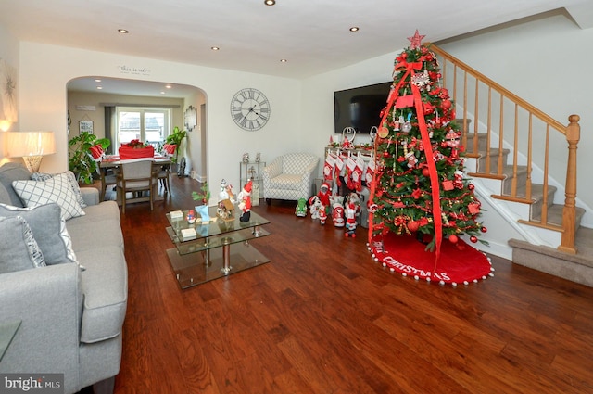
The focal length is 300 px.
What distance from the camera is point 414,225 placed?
2713mm

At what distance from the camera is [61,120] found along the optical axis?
384cm

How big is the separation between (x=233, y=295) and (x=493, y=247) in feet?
8.53

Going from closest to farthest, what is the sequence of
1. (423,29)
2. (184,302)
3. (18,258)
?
(18,258), (184,302), (423,29)

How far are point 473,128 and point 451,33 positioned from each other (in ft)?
4.10

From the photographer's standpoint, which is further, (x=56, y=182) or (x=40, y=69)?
(x=40, y=69)

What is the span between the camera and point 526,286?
241 centimetres

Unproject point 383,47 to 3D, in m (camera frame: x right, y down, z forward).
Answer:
(1.10, -1.89, 3.82)

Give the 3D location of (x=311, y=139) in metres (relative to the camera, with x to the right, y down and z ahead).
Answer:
(0.29, -1.08, 5.67)

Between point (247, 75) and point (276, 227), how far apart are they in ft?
9.38

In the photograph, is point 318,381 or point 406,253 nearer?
point 318,381

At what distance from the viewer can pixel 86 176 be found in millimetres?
4551

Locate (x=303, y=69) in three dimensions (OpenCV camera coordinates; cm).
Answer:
(12, -211, 501)

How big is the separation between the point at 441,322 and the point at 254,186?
3.87 metres

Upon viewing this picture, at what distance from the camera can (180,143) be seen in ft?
27.9

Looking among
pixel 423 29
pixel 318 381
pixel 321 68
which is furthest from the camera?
pixel 321 68

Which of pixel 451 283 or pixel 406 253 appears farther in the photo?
pixel 406 253

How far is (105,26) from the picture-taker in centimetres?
310

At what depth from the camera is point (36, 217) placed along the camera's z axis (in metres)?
1.40

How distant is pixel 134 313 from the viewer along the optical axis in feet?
6.66

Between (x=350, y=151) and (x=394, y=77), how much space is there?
1696mm

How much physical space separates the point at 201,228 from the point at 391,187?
181 cm

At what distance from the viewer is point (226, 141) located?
519cm
